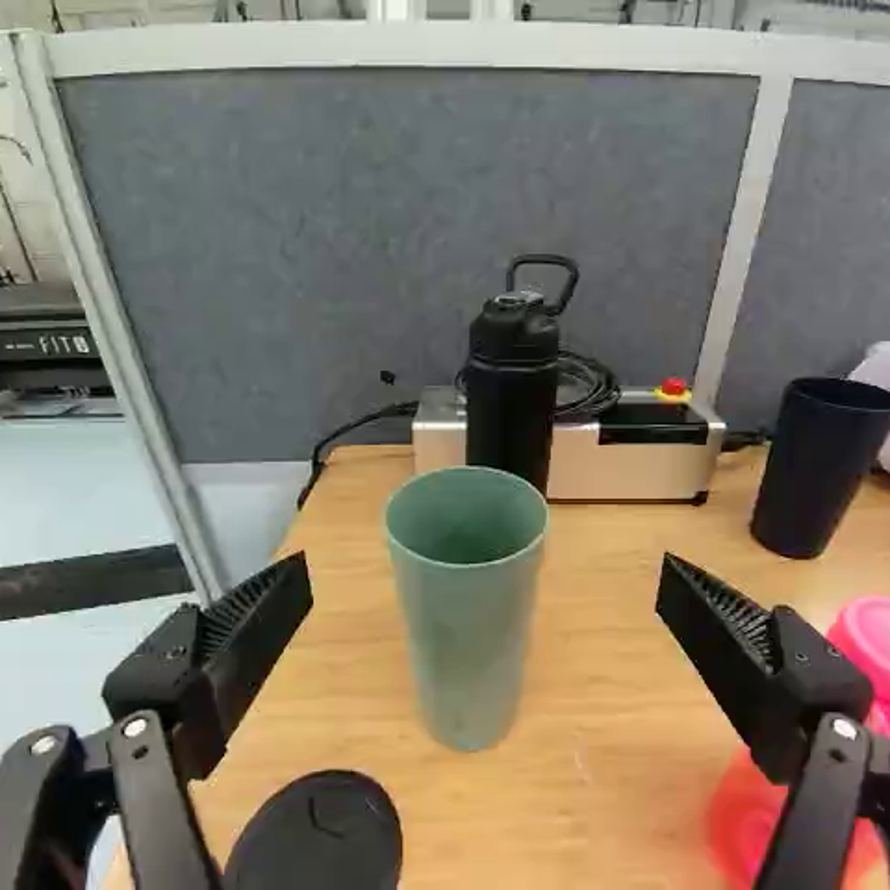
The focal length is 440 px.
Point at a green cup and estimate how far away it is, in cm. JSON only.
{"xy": [470, 638], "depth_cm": 22.6}
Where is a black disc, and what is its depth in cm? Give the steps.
Location: (317, 844)
Endpoints: (245, 829), (401, 829)
Span in the image = 401 - 245 = 156 px
Actual span ≈ 8.8 cm
Depth = focal length × actual span / span in the image = 440 × 8.8 / 156 = 24.8 cm
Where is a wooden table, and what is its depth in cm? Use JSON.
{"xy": [599, 686], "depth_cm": 32.5}
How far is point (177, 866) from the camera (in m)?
0.077
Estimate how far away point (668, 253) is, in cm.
59.5
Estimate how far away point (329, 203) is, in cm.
55.3
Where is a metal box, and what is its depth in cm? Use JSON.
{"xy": [648, 457], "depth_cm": 49.5}
